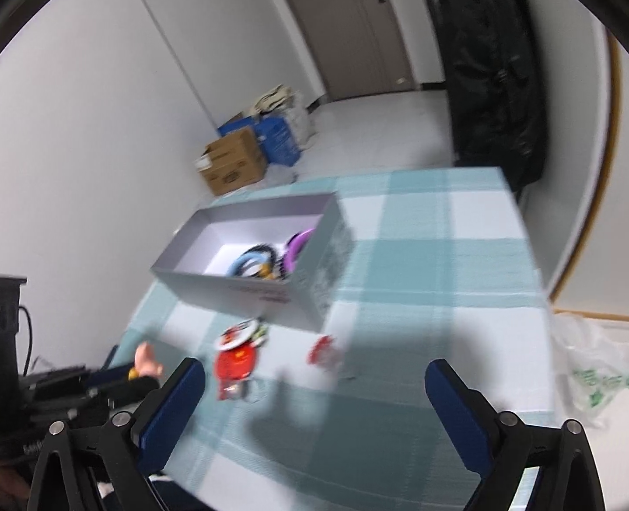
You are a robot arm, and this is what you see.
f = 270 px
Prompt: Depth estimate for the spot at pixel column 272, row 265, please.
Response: About 10.4 inches.

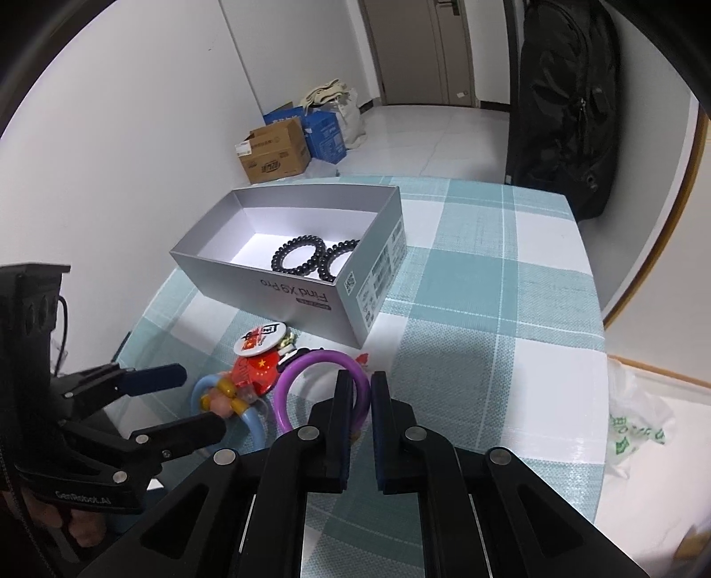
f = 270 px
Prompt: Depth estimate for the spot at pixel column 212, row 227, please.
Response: About 9.2 inches.

